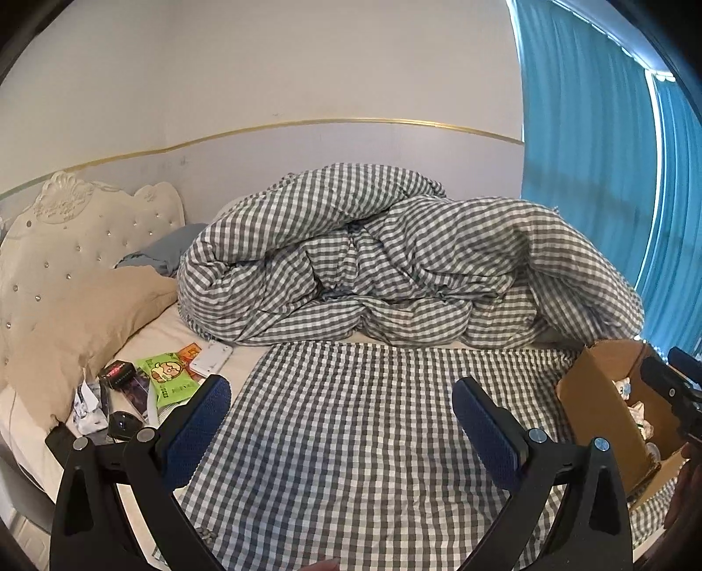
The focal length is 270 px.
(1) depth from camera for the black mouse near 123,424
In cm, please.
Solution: 33.6 cm.
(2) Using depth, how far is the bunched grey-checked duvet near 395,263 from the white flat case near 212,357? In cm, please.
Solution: 45.5 cm.
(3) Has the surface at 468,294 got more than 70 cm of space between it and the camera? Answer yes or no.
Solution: No.
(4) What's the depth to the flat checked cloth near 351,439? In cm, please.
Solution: 40.0 cm.
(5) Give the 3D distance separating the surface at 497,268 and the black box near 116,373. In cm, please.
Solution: 86.9 cm.
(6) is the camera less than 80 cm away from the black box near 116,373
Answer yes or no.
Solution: Yes.
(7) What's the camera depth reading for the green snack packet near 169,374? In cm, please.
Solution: 45.5 cm.
